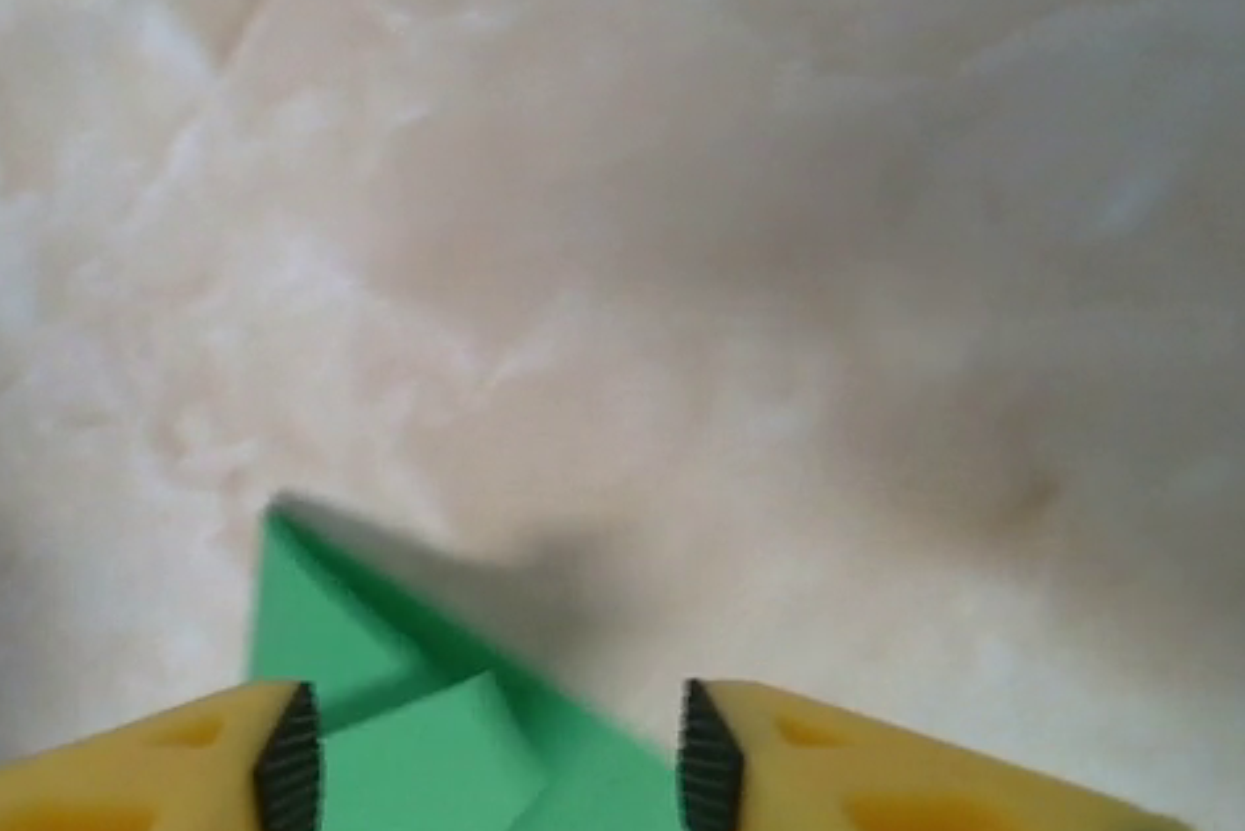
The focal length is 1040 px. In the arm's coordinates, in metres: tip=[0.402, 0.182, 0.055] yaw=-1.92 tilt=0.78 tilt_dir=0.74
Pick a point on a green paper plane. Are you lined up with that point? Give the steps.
Green paper plane: pixel (499, 827)
Going straight down, the gripper lands at: (749, 591)
Offset right in the picture ≈ -0.035 m
Offset up in the picture ≈ -0.042 m
Picture right, in the arm's axes = (cos(yaw), sin(yaw)) = (cos(-1.92), sin(-1.92)) = (-0.342, -0.940)
Picture up, in the arm's axes = (-sin(yaw), cos(yaw)) = (0.940, -0.342)
Move = offset right × picture right + offset up × picture up = -0.035 × (-0.342, -0.940) + (-0.042) × (0.940, -0.342) = (-0.028, 0.047) m
Goal = tip + move = (0.402, 0.182) + (-0.028, 0.047) = (0.374, 0.229) m
Distance to move = √((-0.028)² + 0.047²) = 0.055 m
Lined up (within 0.02 m)? 0.055 ≥ 0.02, so no
